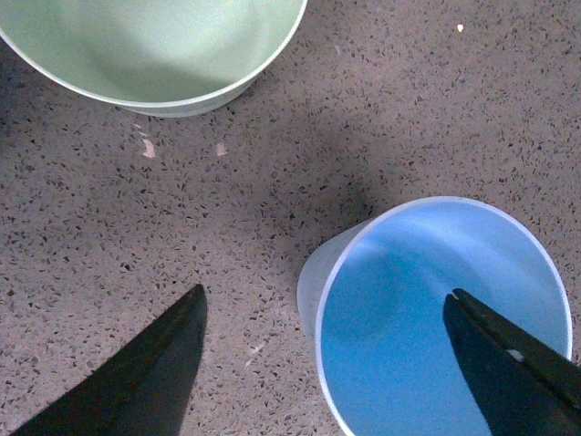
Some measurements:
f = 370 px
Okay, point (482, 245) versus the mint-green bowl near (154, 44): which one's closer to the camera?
Comparing point (482, 245) and the mint-green bowl near (154, 44), the smaller distance from the camera belongs to point (482, 245).
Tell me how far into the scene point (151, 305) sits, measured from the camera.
From the viewpoint of this photo, point (151, 305) is 16.1 cm away.
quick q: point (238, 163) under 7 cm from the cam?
no
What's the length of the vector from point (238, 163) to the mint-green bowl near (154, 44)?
From point (238, 163) to the mint-green bowl near (154, 44) it is 6.7 cm.
